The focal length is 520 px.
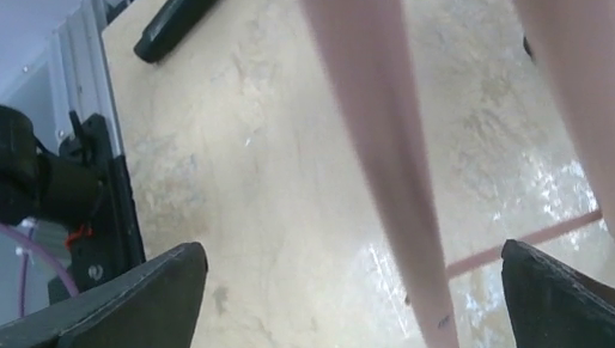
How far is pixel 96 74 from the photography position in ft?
2.090

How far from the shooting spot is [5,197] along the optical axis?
1.485 ft

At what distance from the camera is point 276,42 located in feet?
1.574

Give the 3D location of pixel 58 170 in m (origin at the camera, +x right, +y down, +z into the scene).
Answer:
(-0.228, -0.003, 0.499)

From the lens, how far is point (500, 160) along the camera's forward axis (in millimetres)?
326

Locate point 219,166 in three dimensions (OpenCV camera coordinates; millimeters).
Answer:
(-77, -6, 474)

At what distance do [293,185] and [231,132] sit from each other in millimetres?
95

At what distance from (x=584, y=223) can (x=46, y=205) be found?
44.5cm

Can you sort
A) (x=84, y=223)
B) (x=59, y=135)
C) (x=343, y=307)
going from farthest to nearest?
1. (x=59, y=135)
2. (x=84, y=223)
3. (x=343, y=307)

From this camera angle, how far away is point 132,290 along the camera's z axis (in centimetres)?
10.6

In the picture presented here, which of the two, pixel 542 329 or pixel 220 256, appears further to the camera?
pixel 220 256

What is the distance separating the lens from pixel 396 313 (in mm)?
336

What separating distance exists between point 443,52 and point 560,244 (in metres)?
0.163

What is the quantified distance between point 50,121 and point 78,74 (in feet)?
0.219

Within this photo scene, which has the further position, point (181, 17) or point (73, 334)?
point (181, 17)

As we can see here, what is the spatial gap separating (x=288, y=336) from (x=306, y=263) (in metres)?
0.054

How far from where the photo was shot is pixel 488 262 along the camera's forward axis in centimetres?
31.2

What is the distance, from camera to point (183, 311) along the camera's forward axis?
133 millimetres

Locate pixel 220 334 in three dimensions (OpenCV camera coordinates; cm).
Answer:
(-6.8, 12.7, 41.5)

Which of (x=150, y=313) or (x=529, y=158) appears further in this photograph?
(x=529, y=158)

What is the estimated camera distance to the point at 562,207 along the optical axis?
296 millimetres

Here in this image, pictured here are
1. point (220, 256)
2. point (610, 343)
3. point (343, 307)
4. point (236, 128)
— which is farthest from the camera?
point (236, 128)

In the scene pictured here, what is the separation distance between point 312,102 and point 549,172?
200 mm
